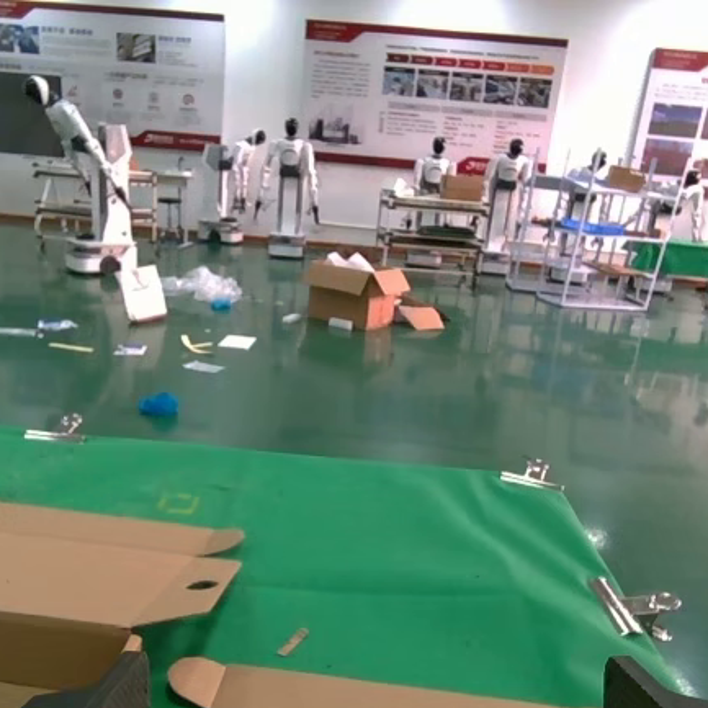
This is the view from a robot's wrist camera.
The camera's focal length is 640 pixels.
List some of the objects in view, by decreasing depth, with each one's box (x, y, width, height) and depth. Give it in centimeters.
1. white humanoid robot: [198, 129, 69, 116], 704.6 cm
2. white humanoid robot: [255, 118, 64, 140], 632.7 cm
3. wall poster: [302, 20, 265, 153], 624.1 cm
4. white humanoid robot: [415, 137, 41, 59], 620.9 cm
5. white humanoid robot: [484, 139, 47, 121], 603.3 cm
6. white humanoid robot: [25, 75, 112, 200], 507.3 cm
7. clear plastic bag: [162, 267, 80, 37], 485.7 cm
8. open cardboard box: [304, 262, 106, 68], 437.7 cm
9. white paper sheet: [219, 335, 38, 15], 390.8 cm
10. metal binder clip: [25, 414, 60, 29], 81.8 cm
11. metal binder clip: [500, 458, 64, 34], 80.8 cm
12. metal binder clip: [590, 577, 92, 66], 55.0 cm

